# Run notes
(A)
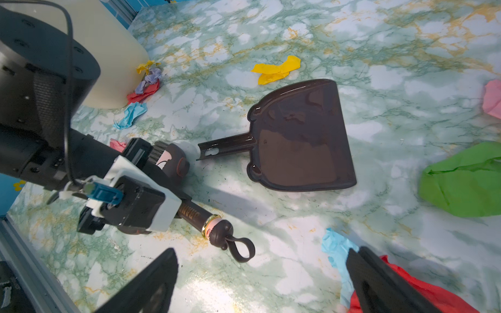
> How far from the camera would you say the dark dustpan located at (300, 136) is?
27.3 centimeters.
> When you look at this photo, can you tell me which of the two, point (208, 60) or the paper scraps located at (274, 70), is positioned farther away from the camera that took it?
Point (208, 60).
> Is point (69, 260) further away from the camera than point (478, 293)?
Yep.
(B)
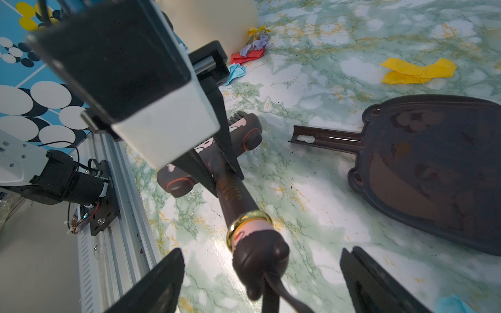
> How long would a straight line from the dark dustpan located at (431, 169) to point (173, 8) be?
50.7 centimeters.
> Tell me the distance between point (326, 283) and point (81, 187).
52.4 centimeters.
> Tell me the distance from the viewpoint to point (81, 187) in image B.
42.5 centimeters.
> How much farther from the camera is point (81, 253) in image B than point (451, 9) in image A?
19.0 centimeters.
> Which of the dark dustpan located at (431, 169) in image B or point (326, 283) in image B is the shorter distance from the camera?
Point (326, 283) in image B.
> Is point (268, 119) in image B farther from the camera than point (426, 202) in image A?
Yep.
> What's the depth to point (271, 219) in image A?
25.5 centimeters.
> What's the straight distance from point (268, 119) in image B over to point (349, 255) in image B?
28.6 centimeters.
